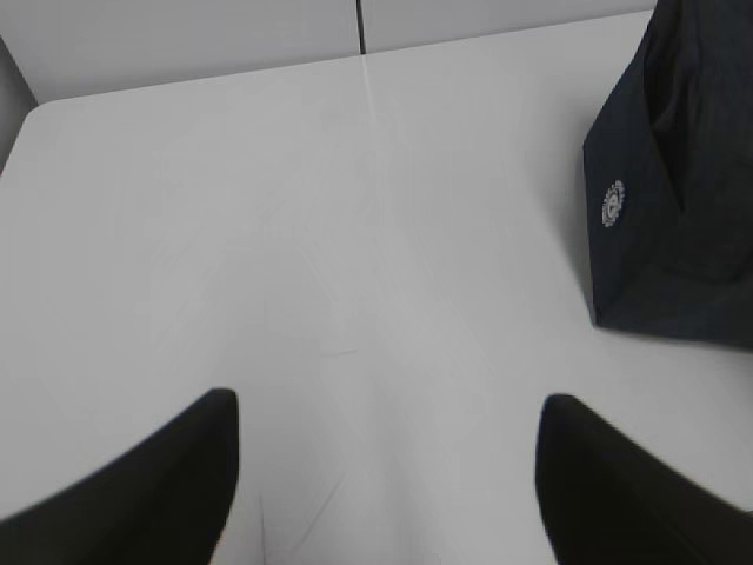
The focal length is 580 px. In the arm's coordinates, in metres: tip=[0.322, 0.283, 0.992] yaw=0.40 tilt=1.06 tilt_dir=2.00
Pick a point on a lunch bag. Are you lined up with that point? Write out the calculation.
Lunch bag: pixel (675, 200)
Where the gripper would land if it went straight down: below the image
Gap right in the image ≈ 0.140 m
Gap up in the image ≈ 0.161 m
Image right, in the arm's axes = (cos(yaw), sin(yaw)) = (cos(0.40), sin(0.40)) = (0.921, 0.389)
Image up, in the arm's axes = (-sin(yaw), cos(yaw)) = (-0.389, 0.921)
Move = gap right * image right + gap up * image up = 0.140 * (0.921, 0.389) + 0.161 * (-0.389, 0.921) = (0.066, 0.203) m
Target = tip + move = (0.322, 0.283) + (0.066, 0.203) = (0.388, 0.486) m
Distance to move = sqrt(0.066^2 + 0.203^2) = 0.213 m
Lined up (within 0.02 m)? 0.213 >= 0.02, so no
